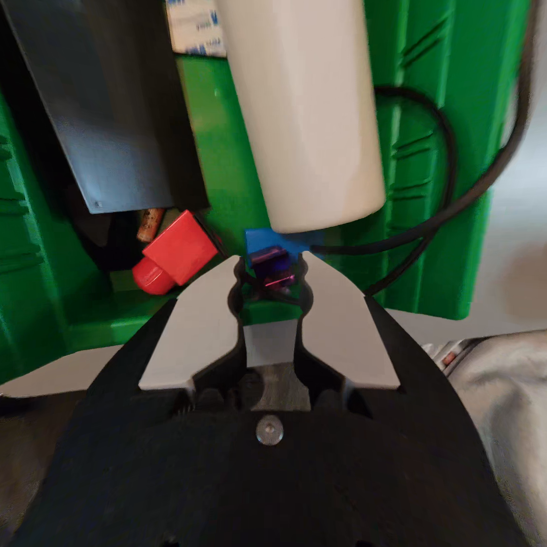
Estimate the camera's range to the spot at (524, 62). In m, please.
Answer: 0.092 meters.
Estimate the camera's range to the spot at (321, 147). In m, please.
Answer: 0.111 meters.
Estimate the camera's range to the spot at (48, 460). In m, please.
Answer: 0.915 meters.
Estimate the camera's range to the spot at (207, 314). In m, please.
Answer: 0.085 meters.
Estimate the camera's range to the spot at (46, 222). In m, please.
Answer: 0.115 meters.
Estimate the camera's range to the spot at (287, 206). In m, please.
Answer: 0.126 meters.
